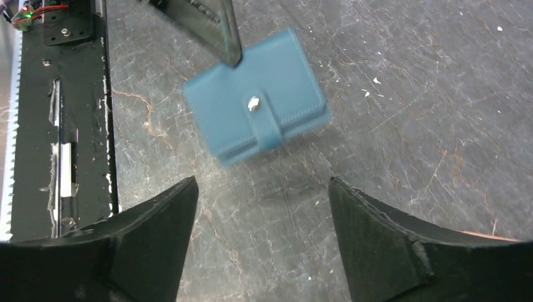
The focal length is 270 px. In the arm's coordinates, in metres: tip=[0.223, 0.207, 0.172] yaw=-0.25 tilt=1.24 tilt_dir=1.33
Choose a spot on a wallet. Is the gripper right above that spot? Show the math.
Wallet: pixel (256, 102)
Spot straight below the gripper: (265, 217)
Offset right in the image ≈ -0.007 m
Offset up in the image ≈ 0.079 m
Image right, in the arm's axes = (cos(yaw), sin(yaw)) = (cos(-0.25), sin(-0.25)) = (0.969, -0.247)
Image up, in the arm's axes = (-sin(yaw), cos(yaw)) = (0.247, 0.969)
Move = offset right × image right + offset up × image up = -0.007 × (0.969, -0.247) + 0.079 × (0.247, 0.969) = (0.013, 0.078) m
Target = tip + move = (0.223, 0.207) + (0.013, 0.078) = (0.236, 0.285) m
Length of the move = √(0.013² + 0.078²) = 0.079 m
Lined up (within 0.02 m)? 0.079 ≥ 0.02, so no
